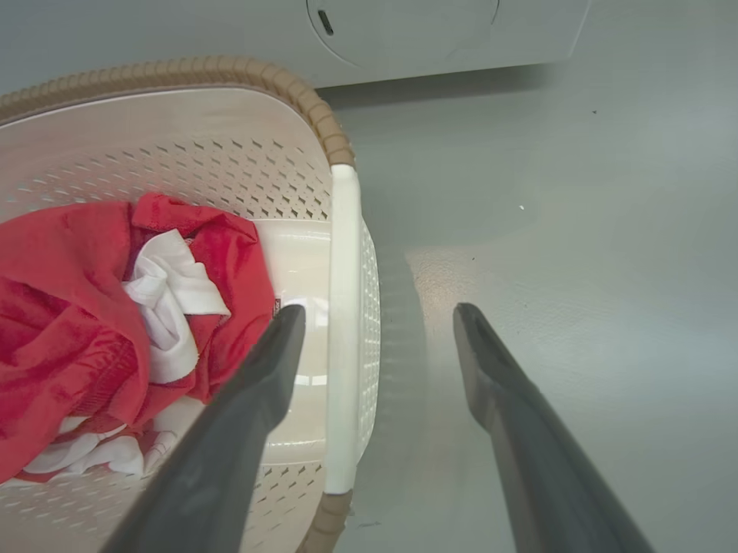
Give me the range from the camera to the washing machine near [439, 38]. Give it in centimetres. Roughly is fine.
26 cm.
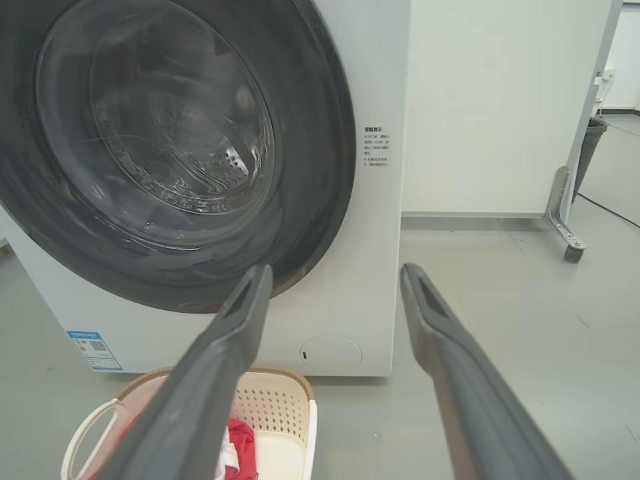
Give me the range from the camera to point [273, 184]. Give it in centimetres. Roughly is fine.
43 cm.
